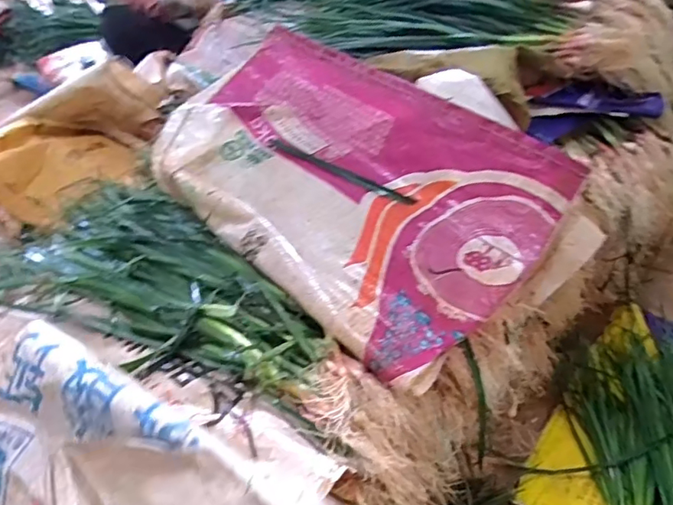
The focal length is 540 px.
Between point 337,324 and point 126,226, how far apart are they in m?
0.404

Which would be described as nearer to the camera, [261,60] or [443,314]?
[443,314]

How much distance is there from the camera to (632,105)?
82.0 cm

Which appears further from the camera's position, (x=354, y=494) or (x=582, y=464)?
(x=582, y=464)

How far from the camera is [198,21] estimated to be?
1708 mm

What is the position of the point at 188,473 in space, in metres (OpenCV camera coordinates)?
(-0.101, 0.151, 0.376)

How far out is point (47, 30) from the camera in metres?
2.405

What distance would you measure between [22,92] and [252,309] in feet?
7.022

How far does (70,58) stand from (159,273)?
5.167 ft

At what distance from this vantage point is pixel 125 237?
75.7cm

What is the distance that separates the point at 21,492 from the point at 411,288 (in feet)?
1.427

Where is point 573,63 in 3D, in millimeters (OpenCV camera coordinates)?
(358, -286, 808)

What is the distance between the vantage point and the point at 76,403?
48.2 centimetres

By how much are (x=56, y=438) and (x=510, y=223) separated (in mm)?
549

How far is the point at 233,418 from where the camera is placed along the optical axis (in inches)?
19.86

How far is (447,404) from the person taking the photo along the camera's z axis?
602 mm

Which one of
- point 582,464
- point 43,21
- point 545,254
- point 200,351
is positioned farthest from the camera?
point 43,21

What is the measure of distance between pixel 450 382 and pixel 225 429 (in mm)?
254

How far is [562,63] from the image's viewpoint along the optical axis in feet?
2.661

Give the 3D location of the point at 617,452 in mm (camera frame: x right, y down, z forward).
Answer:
(415, 295, 788)

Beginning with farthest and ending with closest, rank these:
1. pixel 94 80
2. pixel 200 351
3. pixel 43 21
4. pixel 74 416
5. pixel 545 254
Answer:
pixel 43 21 > pixel 94 80 > pixel 545 254 > pixel 200 351 > pixel 74 416

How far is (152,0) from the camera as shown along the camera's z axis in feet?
5.457
